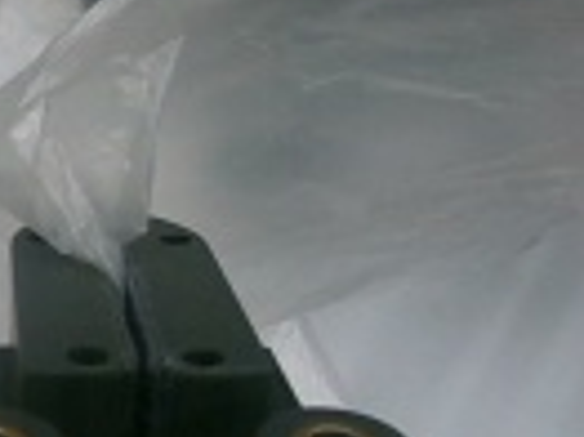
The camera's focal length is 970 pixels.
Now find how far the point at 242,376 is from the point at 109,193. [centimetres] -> Around 5.1 cm.
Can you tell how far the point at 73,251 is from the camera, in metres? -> I'd say 0.119 m.
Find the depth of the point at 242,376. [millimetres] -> 84 mm, roughly.
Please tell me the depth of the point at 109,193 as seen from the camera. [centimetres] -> Its depth is about 12.8 cm.
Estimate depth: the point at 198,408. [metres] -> About 0.081 m.
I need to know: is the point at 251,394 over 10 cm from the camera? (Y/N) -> N
